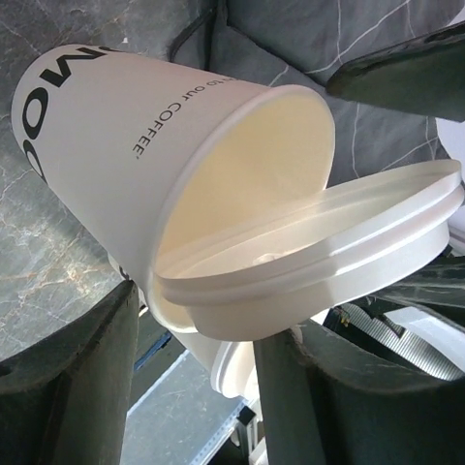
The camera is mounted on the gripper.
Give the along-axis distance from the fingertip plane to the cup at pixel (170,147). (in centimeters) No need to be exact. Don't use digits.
One centimetre.
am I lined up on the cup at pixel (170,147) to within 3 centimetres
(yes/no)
No.
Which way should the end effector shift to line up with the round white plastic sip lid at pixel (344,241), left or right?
Right.
